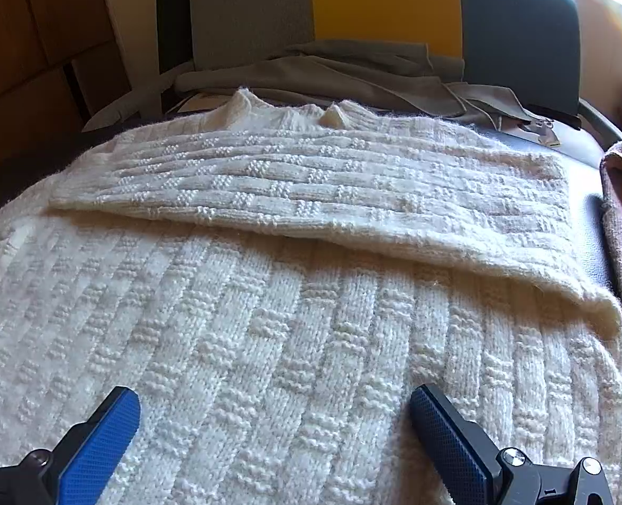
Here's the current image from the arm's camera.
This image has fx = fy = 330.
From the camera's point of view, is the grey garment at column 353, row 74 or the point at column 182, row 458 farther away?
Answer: grey garment at column 353, row 74
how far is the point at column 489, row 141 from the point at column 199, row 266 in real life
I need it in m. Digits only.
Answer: 0.250
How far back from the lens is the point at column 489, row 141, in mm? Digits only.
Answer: 238
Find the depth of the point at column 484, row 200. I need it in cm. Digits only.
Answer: 17.4
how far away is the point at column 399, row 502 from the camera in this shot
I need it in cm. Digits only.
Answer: 7.7
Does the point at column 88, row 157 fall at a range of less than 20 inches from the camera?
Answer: yes
